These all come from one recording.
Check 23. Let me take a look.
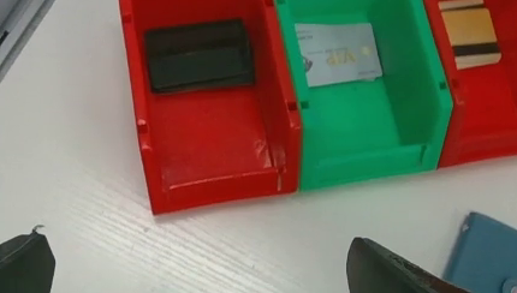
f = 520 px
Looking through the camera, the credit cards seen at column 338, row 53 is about 19.7 inches away.
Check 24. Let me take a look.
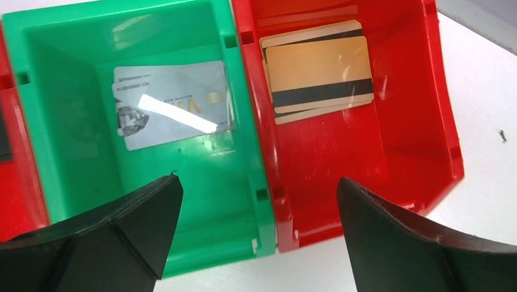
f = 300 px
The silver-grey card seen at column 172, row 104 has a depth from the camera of 9.4 inches.
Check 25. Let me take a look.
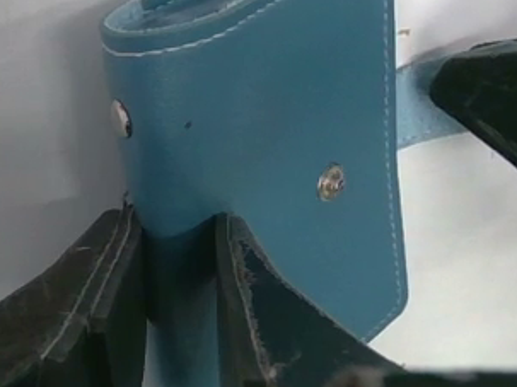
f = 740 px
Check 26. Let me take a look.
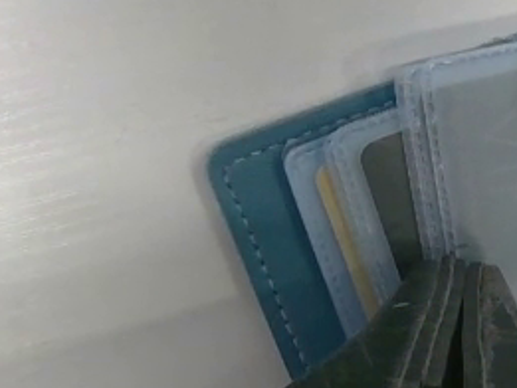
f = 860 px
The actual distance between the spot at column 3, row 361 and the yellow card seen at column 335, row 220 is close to 2.2 inches.
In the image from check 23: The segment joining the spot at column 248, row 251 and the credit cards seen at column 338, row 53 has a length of 8.0 inches.
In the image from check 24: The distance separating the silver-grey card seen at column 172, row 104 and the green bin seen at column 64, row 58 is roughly 3.0 inches.
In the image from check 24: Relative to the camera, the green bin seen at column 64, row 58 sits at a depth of 7.5 inches.
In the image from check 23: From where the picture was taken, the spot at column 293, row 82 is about 15.9 inches away.
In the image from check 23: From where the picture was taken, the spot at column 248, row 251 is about 17.1 inches away.
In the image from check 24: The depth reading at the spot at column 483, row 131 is 10.1 inches.
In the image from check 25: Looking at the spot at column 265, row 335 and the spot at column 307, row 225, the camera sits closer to the spot at column 265, row 335.
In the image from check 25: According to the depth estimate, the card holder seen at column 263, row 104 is 5.5 inches from the camera.
